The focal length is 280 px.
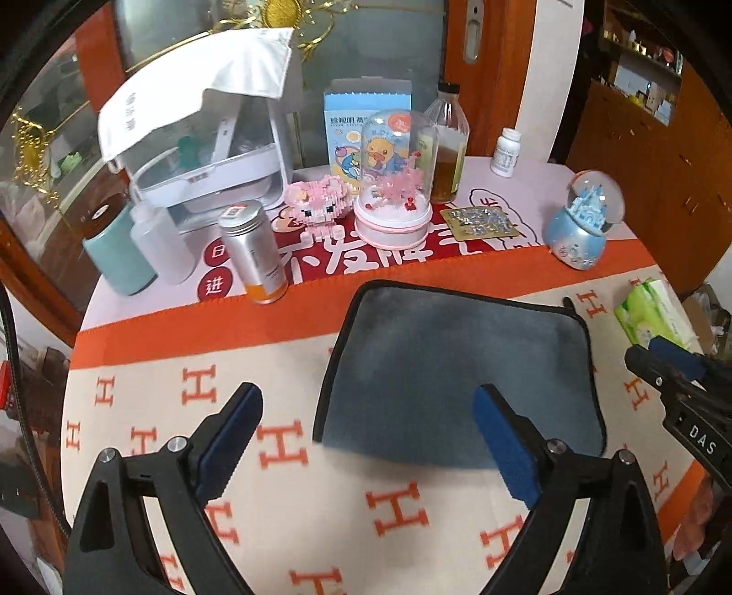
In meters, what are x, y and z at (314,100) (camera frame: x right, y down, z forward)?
(-0.096, -0.400, 0.426)

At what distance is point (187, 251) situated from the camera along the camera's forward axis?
34.2cm

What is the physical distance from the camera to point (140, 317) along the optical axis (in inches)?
12.32

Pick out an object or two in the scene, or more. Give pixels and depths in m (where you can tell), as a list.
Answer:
- glass dome (395, 182)
- grey towel (457, 361): 0.266 m
- snow globe (583, 224): 0.298 m
- blister pack (482, 222): 0.395 m
- bottle (449, 146): 0.337 m
- silver can (254, 254): 0.264 m

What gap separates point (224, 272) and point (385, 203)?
0.767 feet

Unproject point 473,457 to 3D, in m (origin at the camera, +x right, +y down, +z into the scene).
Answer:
(0.094, 0.128, 0.207)

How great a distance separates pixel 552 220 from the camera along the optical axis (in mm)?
349

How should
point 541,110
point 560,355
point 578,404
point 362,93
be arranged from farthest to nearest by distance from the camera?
point 541,110
point 362,93
point 560,355
point 578,404

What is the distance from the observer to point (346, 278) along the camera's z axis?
340 millimetres

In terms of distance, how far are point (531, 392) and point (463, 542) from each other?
16.2 cm

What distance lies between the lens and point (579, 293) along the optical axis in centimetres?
32.5

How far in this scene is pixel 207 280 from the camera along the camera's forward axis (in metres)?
0.347

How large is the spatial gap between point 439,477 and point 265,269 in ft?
0.877

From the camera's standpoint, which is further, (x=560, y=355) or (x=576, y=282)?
(x=576, y=282)

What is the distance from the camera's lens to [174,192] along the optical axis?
318 mm

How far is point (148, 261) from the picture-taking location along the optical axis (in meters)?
0.305

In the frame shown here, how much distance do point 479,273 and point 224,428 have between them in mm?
341

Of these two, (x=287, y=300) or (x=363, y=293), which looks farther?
(x=287, y=300)
